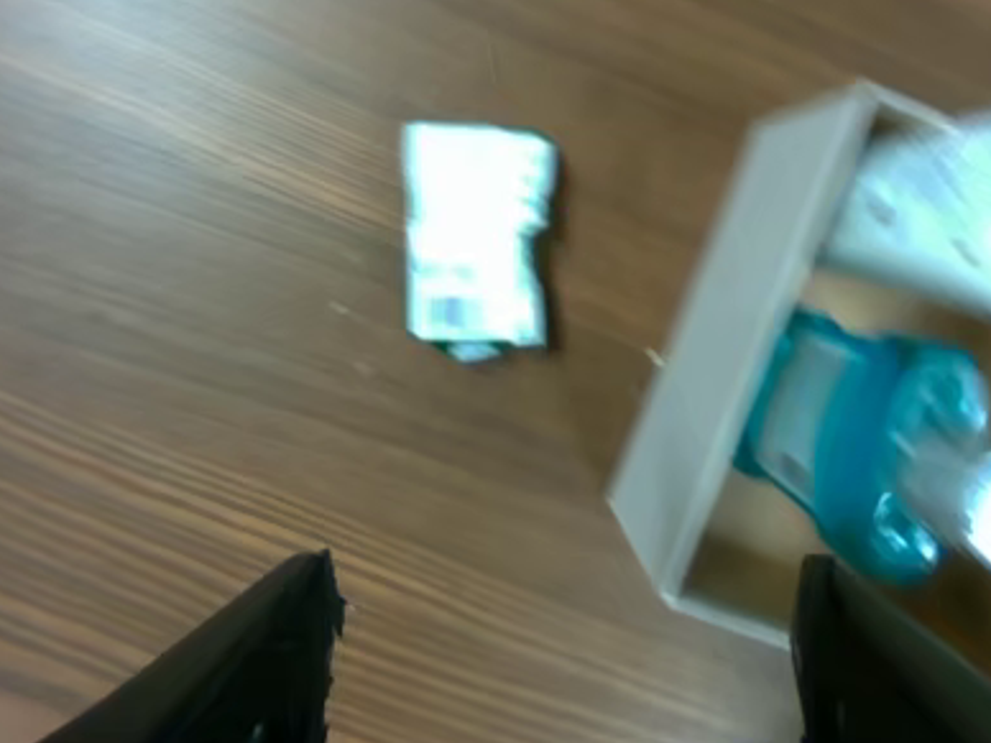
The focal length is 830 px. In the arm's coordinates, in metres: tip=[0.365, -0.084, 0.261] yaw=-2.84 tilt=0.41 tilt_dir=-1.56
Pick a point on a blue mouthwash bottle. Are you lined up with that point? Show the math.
Blue mouthwash bottle: pixel (867, 440)
Going straight down, the gripper lands at: (495, 345)
Offset right in the picture ≈ 0.108 m
Offset up in the picture ≈ -0.017 m
Picture right, in the arm's axes = (cos(yaw), sin(yaw)) = (cos(-2.84), sin(-2.84)) = (-0.955, -0.297)
Picture up, in the arm's axes = (-sin(yaw), cos(yaw)) = (0.297, -0.955)
Move = offset right × picture right + offset up × picture up = 0.108 × (-0.955, -0.297) + (-0.017) × (0.297, -0.955) = (-0.108, -0.016) m
Target = tip + move = (0.365, -0.084) + (-0.108, -0.016) = (0.257, -0.100) m
Distance to move = √((-0.108)² + (-0.016)²) = 0.109 m
Lined up (within 0.02 m)? 0.109 ≥ 0.02, so no
